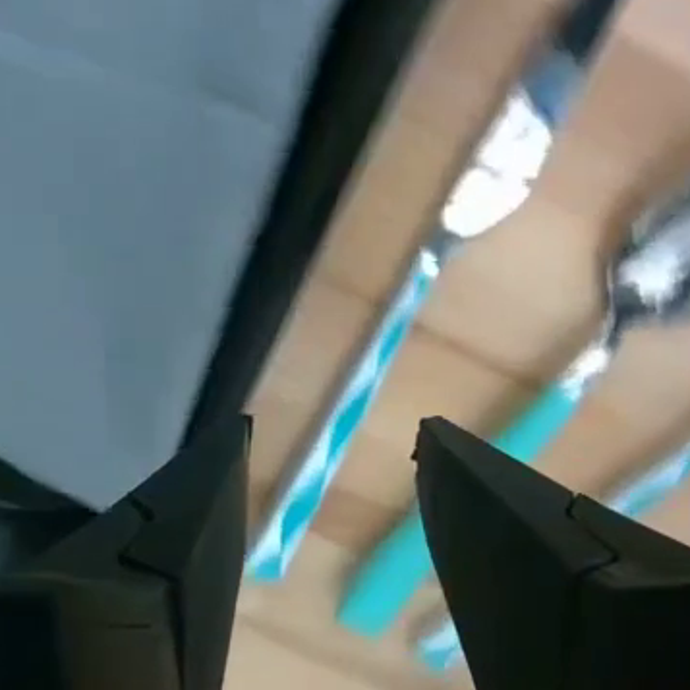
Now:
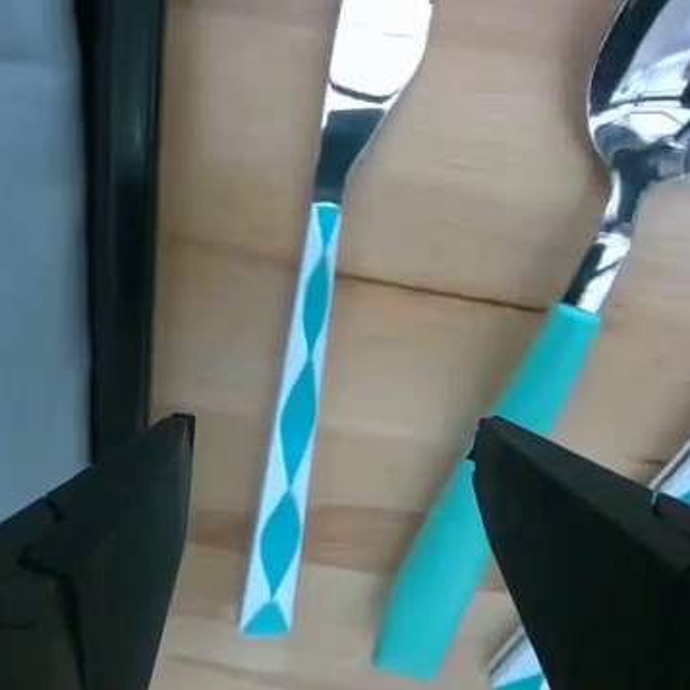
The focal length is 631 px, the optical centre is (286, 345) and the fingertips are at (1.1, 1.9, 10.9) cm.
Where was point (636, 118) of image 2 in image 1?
[640, 278]
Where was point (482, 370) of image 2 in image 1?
[482, 418]
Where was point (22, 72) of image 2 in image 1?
[251, 119]
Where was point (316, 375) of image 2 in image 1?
[372, 392]
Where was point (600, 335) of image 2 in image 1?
[574, 416]
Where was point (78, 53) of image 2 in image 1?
[299, 120]
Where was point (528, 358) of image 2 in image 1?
[522, 419]
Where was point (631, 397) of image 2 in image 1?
[575, 462]
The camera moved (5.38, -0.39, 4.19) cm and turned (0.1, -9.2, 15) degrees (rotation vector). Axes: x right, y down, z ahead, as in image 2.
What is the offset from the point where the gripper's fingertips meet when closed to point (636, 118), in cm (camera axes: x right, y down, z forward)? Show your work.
Match in image 1: (640, 278)
Lens distortion: small
Corrected for the turn = (640, 278) rotated by (-0.1, 9.2, -15) degrees = (752, 158)
Parallax in x = 752 - 636 = 116 px
Pixels from centre = 752 - 286 = 466 px
Depth = (focal length * move right - pixels from centre * move ahead) / parallax = (631 * 5.38 - 466 * 4.19) / 116 = (3394.78 - 1952.54) / 116 = 1442.24 / 116 = 12.4 cm
Right of the camera = (x - centre x) * depth / focal length = (636 - 286) * 12.4 / 631 = 6.9 cm
Down from the camera = (y - centre y) * depth / focal length = (118 - 345) * 12.4 / 631 = -4.5 cm
From the fingertips = (right, down, depth) - fingertips = (6.9, -4.5, 12.4) - (1.1, 1.9, 10.9) = (5.8, -6.4, 1.5) cm
Would closing now pinch that exact spot? no
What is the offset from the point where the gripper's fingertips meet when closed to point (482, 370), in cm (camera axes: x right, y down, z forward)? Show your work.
Match in image 1: (482, 418)
Lens distortion: small
Corrected for the turn = (482, 418) rotated by (-0.1, 9.2, -15) degrees = (613, 353)
Parallax in x = 613 - 482 = 131 px
Pixels from centre = 613 - 286 = 327 px
Depth = (focal length * move right - pixels from centre * move ahead) / parallax = (631 * 5.38 - 327 * 4.19) / 131 = (3394.78 - 1370.13) / 131 = 2024.65 / 131 = 15.5 cm
Right of the camera = (x - centre x) * depth / focal length = (482 - 286) * 15.5 / 631 = 4.8 cm
Down from the camera = (y - centre y) * depth / focal length = (370 - 345) * 15.5 / 631 = 0.6 cm
From the fingertips = (right, down, depth) - fingertips = (4.8, 0.6, 15.5) - (1.1, 1.9, 10.9) = (3.7, -1.3, 4.6) cm
Would closing now pinch that exact spot? no
